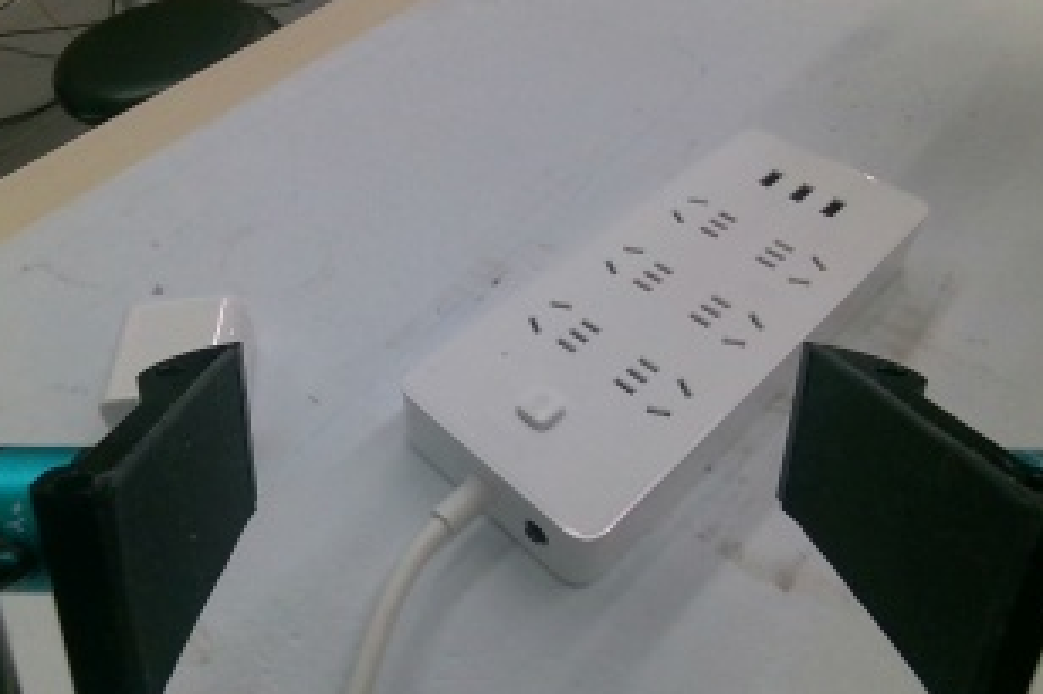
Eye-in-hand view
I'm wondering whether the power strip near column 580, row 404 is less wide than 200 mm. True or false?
true
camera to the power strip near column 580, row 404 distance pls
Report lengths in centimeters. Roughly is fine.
around 23 cm
